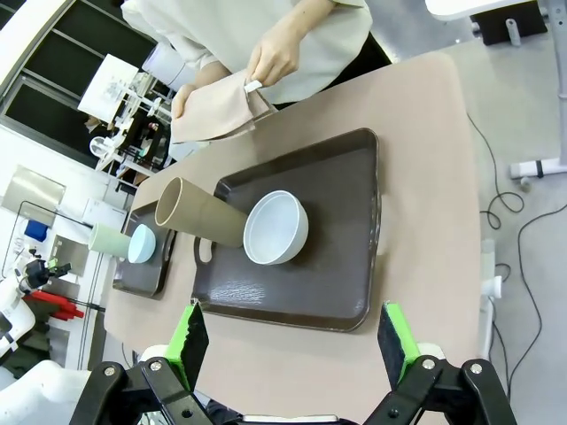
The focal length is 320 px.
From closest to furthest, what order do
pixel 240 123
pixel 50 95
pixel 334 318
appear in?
1. pixel 334 318
2. pixel 240 123
3. pixel 50 95

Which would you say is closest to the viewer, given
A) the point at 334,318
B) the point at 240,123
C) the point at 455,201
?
the point at 455,201

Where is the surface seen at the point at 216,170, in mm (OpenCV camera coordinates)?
(-169, -122, 770)

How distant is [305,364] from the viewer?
41.5cm

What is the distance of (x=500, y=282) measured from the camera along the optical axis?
0.959m

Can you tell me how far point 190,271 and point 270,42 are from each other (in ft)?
1.652

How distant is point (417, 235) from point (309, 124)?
1.030 ft

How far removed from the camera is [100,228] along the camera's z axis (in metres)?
0.841

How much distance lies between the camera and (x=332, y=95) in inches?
22.41

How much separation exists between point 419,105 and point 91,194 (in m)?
4.467

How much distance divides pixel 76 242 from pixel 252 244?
4209mm

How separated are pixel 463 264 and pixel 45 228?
14.502 feet

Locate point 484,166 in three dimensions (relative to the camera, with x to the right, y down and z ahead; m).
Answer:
(0.818, -0.218, 1.135)

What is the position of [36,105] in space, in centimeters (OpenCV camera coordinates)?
(-327.0, -150.2, 312.0)

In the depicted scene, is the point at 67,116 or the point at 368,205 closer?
the point at 368,205

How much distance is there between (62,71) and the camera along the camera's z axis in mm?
3160

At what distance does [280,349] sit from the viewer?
0.452 m

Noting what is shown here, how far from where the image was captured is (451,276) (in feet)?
1.065

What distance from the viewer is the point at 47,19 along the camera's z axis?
8.823ft

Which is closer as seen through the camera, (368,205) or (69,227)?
(368,205)

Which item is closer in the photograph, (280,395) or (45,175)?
(280,395)

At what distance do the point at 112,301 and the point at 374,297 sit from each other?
0.995 metres

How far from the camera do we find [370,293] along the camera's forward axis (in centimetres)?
36.9
